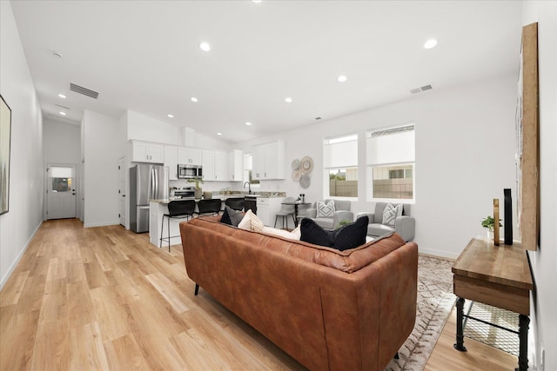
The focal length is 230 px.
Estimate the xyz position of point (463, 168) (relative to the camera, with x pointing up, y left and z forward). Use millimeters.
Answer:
(261, -2915, 3645)

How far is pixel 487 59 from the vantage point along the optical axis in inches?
117

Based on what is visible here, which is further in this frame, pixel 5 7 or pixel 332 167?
pixel 332 167

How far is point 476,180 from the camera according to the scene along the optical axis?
3535mm

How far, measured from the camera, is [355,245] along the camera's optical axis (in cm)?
144

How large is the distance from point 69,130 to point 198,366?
1064 cm

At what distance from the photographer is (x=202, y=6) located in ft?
8.57

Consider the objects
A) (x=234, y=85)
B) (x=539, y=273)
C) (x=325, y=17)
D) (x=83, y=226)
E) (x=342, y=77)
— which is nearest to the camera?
(x=539, y=273)

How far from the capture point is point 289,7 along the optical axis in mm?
2471

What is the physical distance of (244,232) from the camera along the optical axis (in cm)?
178

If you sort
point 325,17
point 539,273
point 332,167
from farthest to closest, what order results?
1. point 332,167
2. point 325,17
3. point 539,273

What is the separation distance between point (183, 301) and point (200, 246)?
685 mm

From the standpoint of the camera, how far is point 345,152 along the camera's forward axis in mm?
5273

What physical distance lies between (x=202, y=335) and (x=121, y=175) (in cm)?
671

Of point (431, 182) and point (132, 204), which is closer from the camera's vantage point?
point (431, 182)

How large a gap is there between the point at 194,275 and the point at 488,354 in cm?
249

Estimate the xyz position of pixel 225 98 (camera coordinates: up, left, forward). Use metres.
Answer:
(1.85, 1.12, 4.91)

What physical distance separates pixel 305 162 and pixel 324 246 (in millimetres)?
4616

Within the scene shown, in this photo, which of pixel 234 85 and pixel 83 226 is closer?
pixel 234 85

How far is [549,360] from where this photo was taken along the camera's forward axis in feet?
2.89

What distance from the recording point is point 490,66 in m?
3.12

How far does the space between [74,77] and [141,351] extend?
220 inches

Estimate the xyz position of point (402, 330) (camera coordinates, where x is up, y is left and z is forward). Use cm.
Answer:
(-92, -78, 146)
